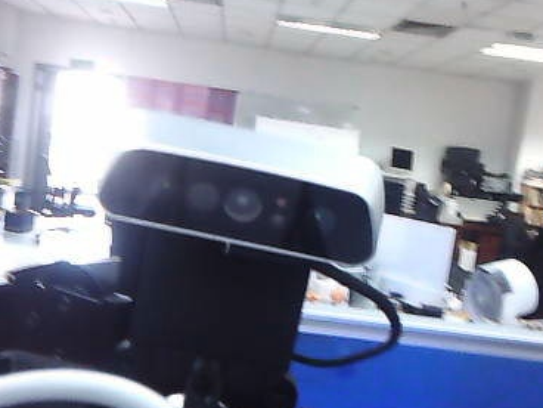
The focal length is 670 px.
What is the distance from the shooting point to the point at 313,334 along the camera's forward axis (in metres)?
0.622

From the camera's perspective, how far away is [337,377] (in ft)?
2.065

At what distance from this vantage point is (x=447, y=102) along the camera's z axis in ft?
21.417

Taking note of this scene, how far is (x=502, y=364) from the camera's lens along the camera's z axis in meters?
0.631

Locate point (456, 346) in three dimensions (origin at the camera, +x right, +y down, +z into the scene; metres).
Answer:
(0.173, 0.134, 0.630)

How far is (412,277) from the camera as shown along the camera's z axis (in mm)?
2573

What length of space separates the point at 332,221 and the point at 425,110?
21.598ft

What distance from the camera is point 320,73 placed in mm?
6531

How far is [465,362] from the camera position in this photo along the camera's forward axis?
0.630m

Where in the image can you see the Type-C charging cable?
[6,402]

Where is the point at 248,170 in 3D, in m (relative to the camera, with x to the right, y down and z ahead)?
(-0.006, -0.009, 0.180)

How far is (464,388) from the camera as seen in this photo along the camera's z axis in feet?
2.076
